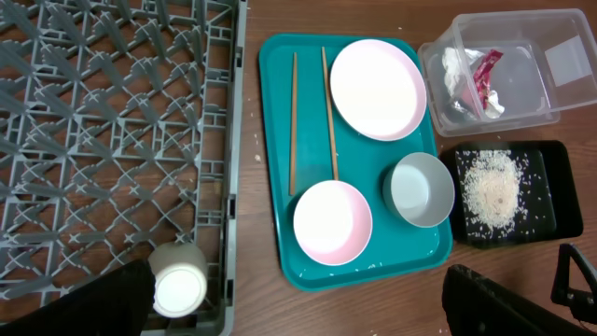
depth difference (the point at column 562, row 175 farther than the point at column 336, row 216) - 12.6 cm
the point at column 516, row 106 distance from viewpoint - 62.2 cm
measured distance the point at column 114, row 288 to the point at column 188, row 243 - 35.0 cm
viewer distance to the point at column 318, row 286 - 44.9 cm
